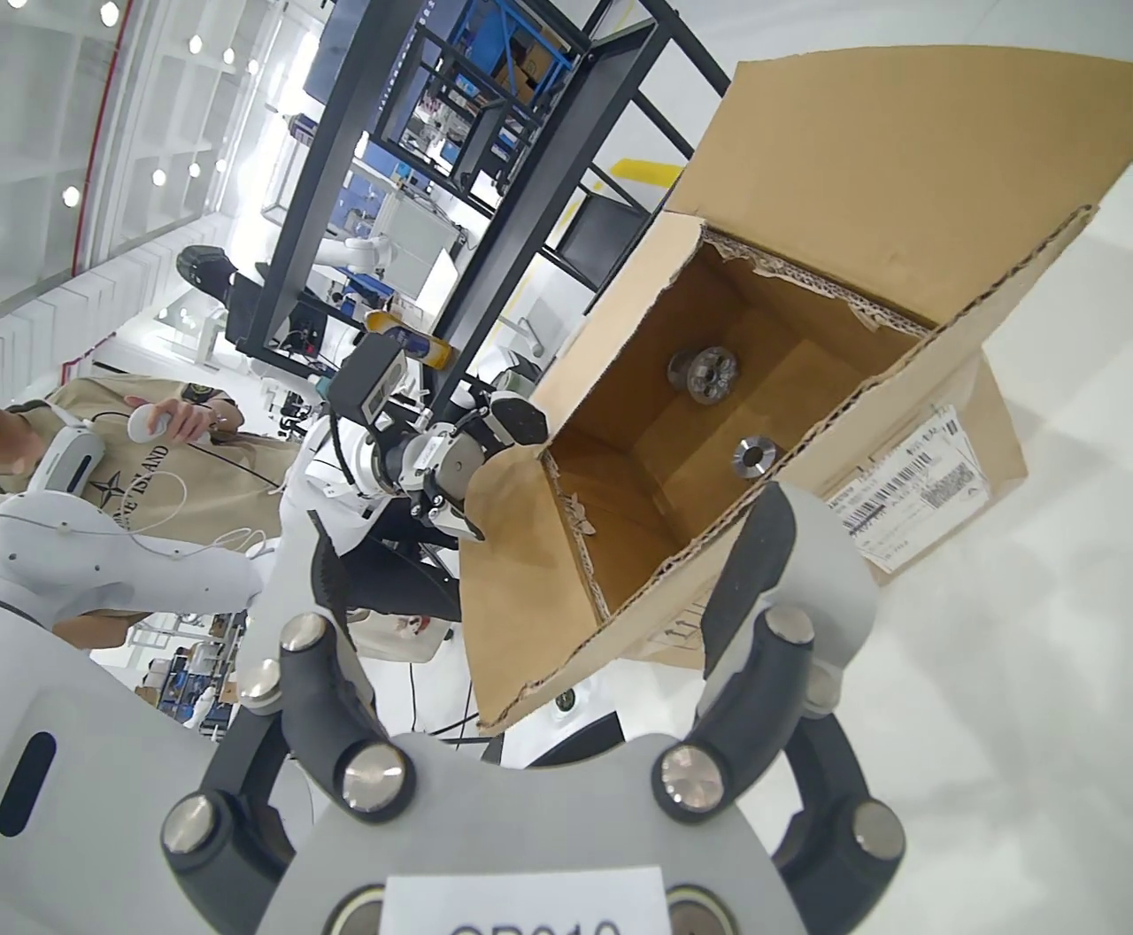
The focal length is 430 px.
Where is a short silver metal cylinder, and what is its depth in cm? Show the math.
Pixel: (757, 452)
Edge pixels: (741, 477), (766, 438)
Size in pixels = √((766 − 741)² + (477 − 438)²) = 46 px
True size ≈ 4.1 cm
Depth = focal length × true size / size in pixels = 430 × 4.1 / 46 = 38.3 cm
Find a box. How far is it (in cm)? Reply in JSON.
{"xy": [863, 209], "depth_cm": 20.8}
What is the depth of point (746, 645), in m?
0.073
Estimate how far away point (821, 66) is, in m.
0.243
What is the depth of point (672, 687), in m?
0.402
